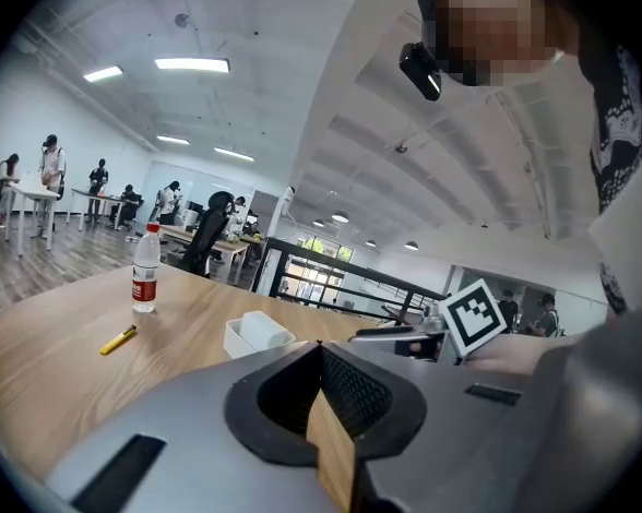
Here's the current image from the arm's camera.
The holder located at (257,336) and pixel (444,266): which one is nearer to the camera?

The holder located at (257,336).

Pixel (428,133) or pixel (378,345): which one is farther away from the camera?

Pixel (428,133).

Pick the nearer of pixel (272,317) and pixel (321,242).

Pixel (272,317).

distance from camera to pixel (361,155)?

12 ft.

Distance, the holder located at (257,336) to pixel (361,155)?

14 ft.

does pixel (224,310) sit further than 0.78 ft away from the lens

Yep.

